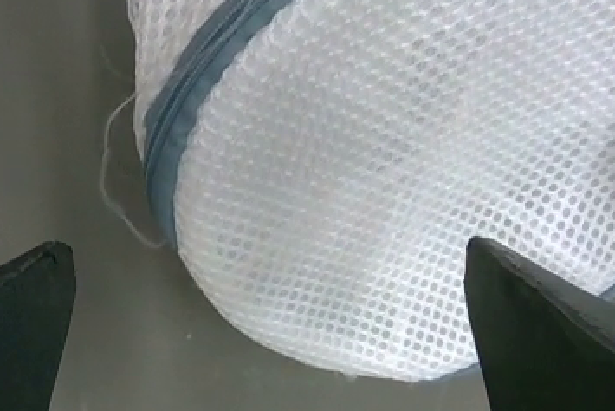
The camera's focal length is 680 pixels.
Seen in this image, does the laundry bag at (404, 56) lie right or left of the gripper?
right
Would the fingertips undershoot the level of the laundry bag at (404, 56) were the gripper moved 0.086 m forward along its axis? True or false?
false
